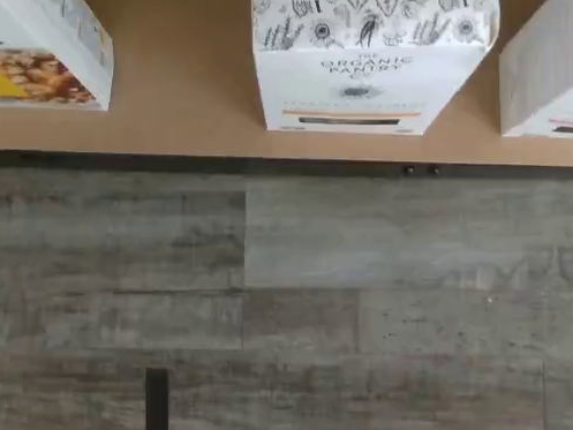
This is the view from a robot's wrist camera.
Question: Camera distance of pixel (330, 105)?
A) 328 cm
B) 169 cm
C) 87 cm
D) 45 cm
Answer: D) 45 cm

Question: What is the distance between the camera and pixel (548, 91)?
A) 92 cm
B) 43 cm
Answer: B) 43 cm

Question: Which one is more in the foreground, pixel (310, 14) or pixel (91, 332)?
A) pixel (91, 332)
B) pixel (310, 14)
Answer: B) pixel (310, 14)

Question: Tell me the distance from the camera to pixel (570, 229).
A) 94 cm
B) 59 cm
Answer: B) 59 cm

Question: Pixel (489, 256) vs pixel (524, 80): is the first one farther from the camera?
A) Yes
B) No
Answer: A) Yes

